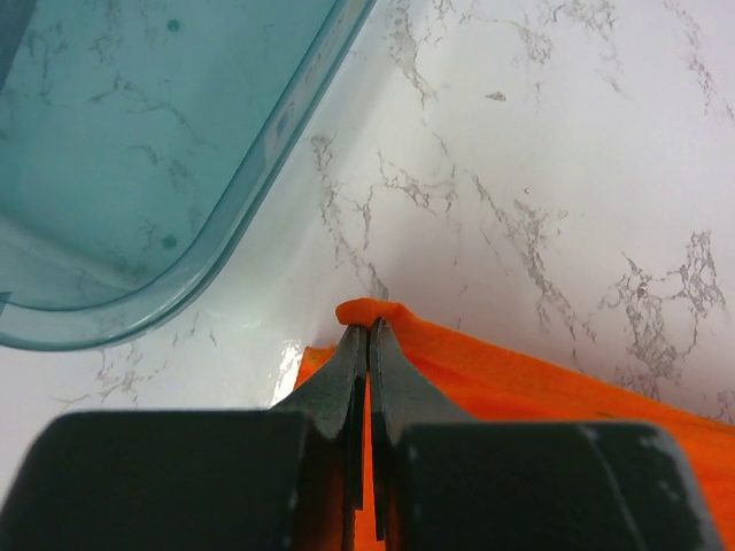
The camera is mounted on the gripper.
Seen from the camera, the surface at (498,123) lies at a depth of 27.5 cm.
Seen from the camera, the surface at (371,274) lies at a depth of 26.2 cm.
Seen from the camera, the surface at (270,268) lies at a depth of 26.1 cm.
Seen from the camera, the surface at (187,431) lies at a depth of 3.3 cm.
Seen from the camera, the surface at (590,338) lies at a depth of 26.1 cm.
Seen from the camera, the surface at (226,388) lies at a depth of 25.2 cm.
